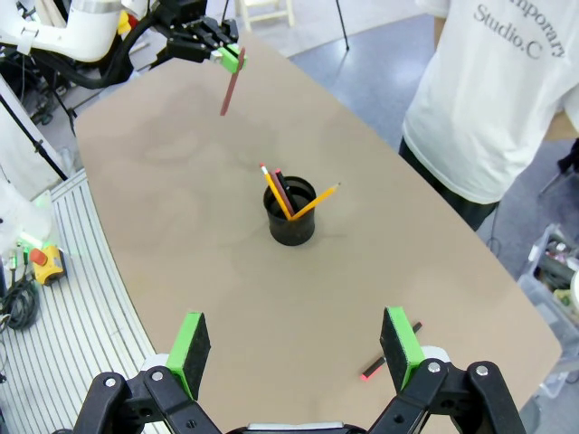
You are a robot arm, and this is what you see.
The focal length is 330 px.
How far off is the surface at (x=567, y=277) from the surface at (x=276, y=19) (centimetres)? 297.7
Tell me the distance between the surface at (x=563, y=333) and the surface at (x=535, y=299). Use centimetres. 27.3
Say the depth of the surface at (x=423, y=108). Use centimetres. 70.6
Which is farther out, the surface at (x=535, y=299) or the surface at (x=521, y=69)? surface at (x=535, y=299)
